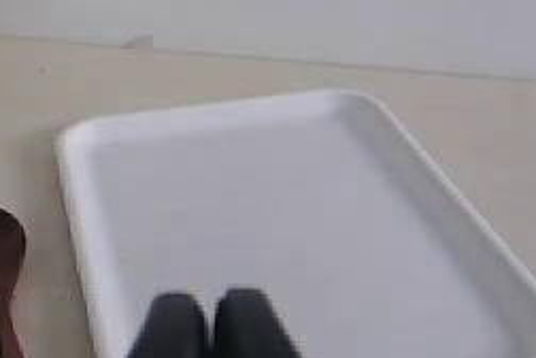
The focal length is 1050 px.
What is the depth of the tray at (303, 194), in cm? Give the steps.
Real span ≈ 20.1 cm
Opposite edges: (83, 283), (495, 233)
Span in pixels = √((495 - 83)² + (283 - 233)²) = 415 px
Distance = focal length × real span / span in pixels = 1050 × 20.1 / 415 = 50.9 cm
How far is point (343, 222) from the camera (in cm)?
54.0
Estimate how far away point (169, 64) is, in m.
0.717
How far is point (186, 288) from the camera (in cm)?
48.7
